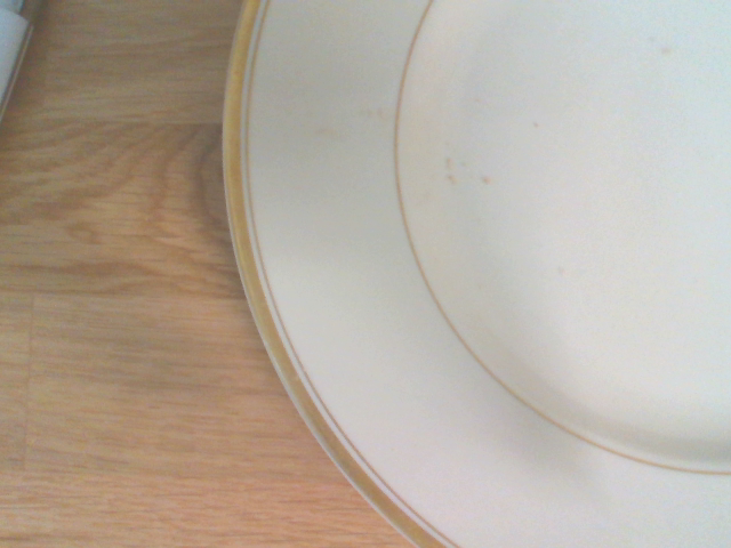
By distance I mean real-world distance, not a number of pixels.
How much is the distance from point 370,464 to point 200,449? 0.051 m
Tell me if point 370,464 is beyond 0.4 m from the camera. True or false? false
How far from the camera would you say point 87,430 is? 0.204 m
What's the depth of point 262,57 in this frame? 0.193 m
What is the distance between the camera and point 200,449? 0.203 m
the depth at point 287,90? 0.193 m
So how far away from us is point 166,267 in this picture? 0.205 m
